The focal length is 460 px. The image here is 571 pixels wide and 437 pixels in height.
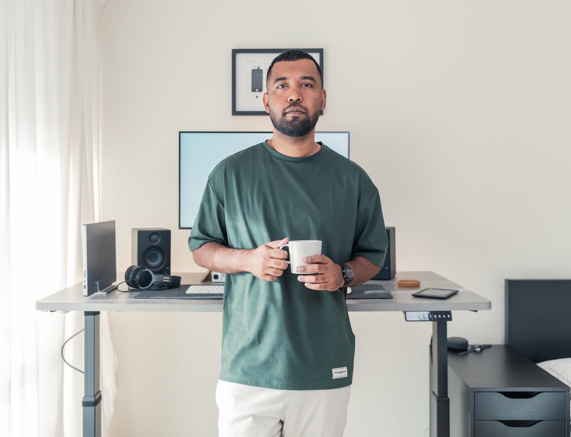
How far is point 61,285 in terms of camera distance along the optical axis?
196cm

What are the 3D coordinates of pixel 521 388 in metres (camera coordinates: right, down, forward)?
(0.94, 0.68, 1.82)

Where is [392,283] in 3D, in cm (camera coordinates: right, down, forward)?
(48, 29, 204)

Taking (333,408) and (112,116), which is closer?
(333,408)

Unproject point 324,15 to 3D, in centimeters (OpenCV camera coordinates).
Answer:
(20, -105, 237)

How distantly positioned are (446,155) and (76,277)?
192cm

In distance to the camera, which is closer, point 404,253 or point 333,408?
point 333,408

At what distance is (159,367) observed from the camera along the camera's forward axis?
2.44m

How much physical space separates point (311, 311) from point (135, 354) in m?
1.55

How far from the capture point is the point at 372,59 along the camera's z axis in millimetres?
2377

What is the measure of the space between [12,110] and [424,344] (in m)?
2.15

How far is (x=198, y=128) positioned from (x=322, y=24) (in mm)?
837

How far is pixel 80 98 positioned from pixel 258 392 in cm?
167

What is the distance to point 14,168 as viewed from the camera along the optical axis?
168cm

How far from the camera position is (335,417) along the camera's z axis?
4.11 feet

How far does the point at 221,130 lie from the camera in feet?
7.85

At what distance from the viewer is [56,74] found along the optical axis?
76.9 inches

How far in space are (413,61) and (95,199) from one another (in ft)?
5.86

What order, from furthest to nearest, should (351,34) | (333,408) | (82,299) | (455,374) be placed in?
(351,34) → (455,374) → (82,299) → (333,408)

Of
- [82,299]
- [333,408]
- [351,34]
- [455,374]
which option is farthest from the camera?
[351,34]

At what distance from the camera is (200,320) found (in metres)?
2.44

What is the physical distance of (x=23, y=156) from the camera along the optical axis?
173 centimetres

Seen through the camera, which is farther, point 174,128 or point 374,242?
point 174,128
